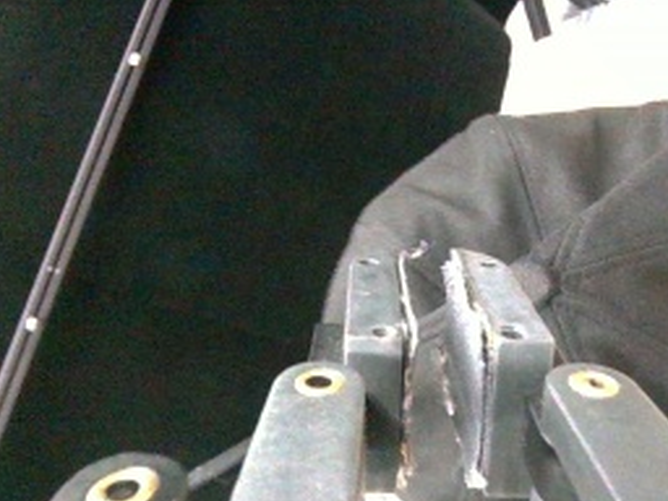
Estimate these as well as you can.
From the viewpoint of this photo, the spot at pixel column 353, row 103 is 126 centimeters away.
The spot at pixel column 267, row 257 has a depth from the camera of 123 centimeters.
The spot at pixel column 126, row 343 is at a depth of 115 centimeters.
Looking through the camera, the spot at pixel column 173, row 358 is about 119 centimeters away.
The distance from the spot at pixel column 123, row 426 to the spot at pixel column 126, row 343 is 18 centimeters.
